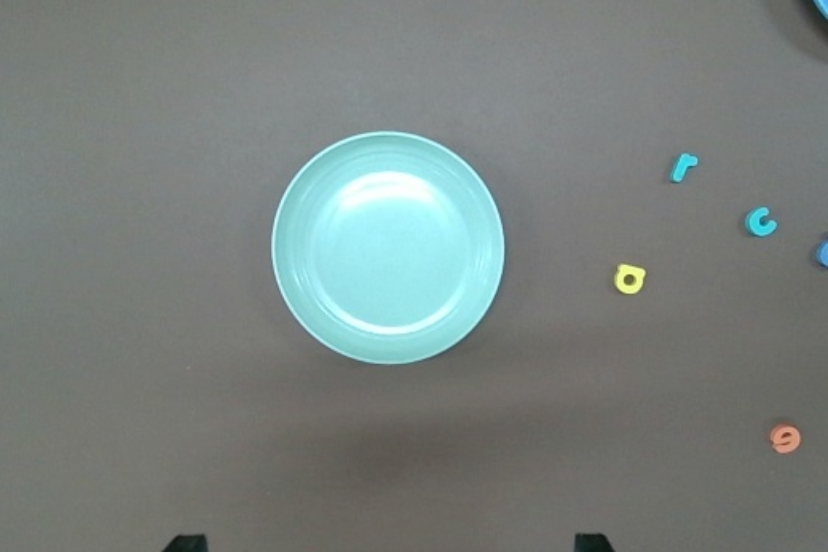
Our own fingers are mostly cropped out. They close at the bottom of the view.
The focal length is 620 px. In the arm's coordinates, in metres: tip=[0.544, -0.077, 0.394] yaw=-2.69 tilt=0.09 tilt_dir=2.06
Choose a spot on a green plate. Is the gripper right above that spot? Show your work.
Green plate: pixel (386, 235)
Where the gripper would land: (419, 303)
Gap right in the picture ≈ -0.027 m
Gap up in the picture ≈ 0.061 m
Picture right, in the arm's axes = (cos(yaw), sin(yaw)) = (cos(-2.69), sin(-2.69)) = (-0.900, -0.436)
Picture up, in the arm's axes = (-sin(yaw), cos(yaw)) = (0.436, -0.900)
Move = gap right × picture right + gap up × picture up = -0.027 × (-0.900, -0.436) + 0.061 × (0.436, -0.900) = (0.051, -0.043) m
Target = tip + move = (0.544, -0.077) + (0.051, -0.043) = (0.595, -0.120) m
Distance to move = √(0.051² + (-0.043)²) = 0.067 m
Lined up (within 0.02 m)? 0.067 ≥ 0.02, so no
